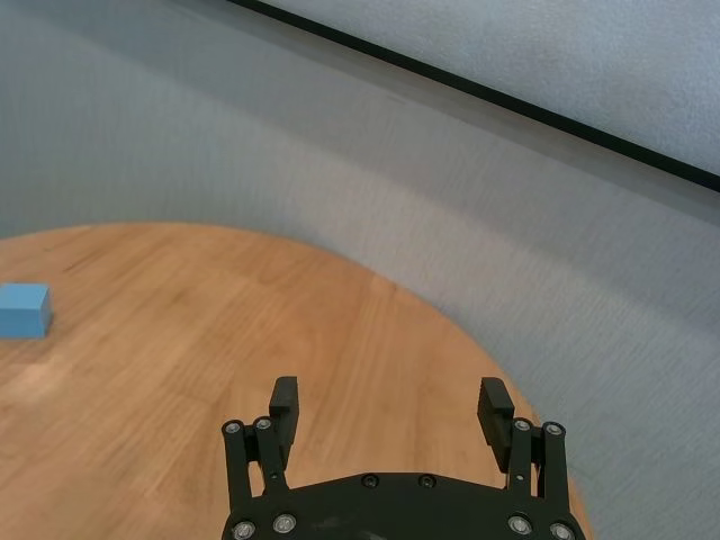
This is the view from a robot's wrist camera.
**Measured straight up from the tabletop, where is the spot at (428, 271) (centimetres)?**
3.5 centimeters

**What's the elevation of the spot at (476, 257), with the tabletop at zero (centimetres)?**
7.9 centimeters

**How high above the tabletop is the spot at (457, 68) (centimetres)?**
25.2 centimeters

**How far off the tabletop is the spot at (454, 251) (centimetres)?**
7.3 centimeters

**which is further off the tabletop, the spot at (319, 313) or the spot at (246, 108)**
the spot at (246, 108)

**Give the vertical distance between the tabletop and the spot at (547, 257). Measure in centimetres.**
11.4 centimeters

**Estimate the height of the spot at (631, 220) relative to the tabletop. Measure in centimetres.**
18.2 centimeters

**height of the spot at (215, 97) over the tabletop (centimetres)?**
12.4 centimeters

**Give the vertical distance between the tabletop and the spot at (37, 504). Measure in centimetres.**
0.0 centimeters

